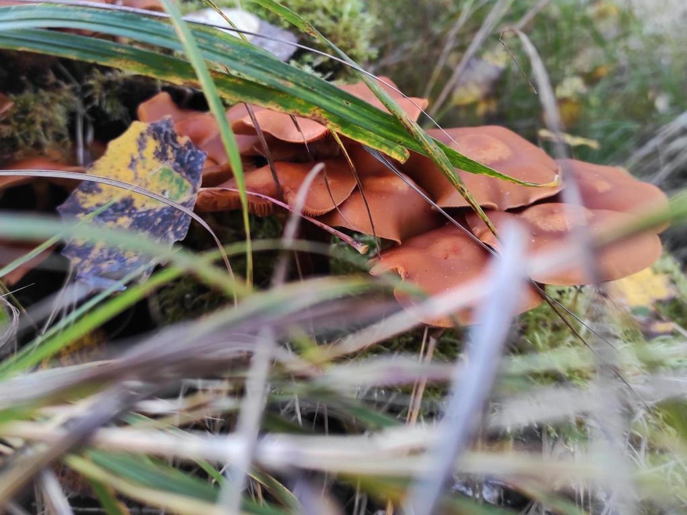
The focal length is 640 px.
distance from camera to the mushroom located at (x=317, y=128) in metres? 0.181 meters.
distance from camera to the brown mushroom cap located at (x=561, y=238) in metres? 0.175 meters.
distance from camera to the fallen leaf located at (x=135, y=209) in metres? 0.183 meters.
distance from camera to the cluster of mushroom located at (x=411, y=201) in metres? 0.186 meters.
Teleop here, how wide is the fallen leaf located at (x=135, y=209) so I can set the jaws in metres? 0.034 meters.
